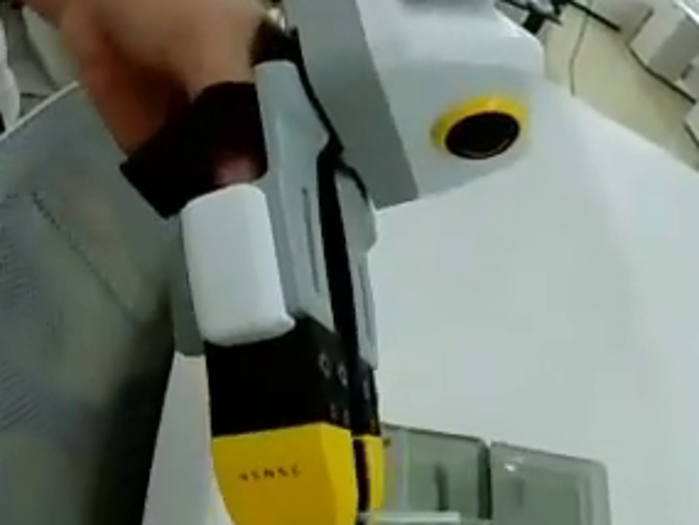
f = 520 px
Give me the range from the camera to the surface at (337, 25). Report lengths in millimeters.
122 mm.
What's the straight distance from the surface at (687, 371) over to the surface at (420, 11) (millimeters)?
546 mm.
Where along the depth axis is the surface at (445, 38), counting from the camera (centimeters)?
12.0 cm.
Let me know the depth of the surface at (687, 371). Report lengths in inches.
19.3 in.
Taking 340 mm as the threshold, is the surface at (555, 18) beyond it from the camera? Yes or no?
Yes.
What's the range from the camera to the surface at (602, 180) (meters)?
0.658 m.
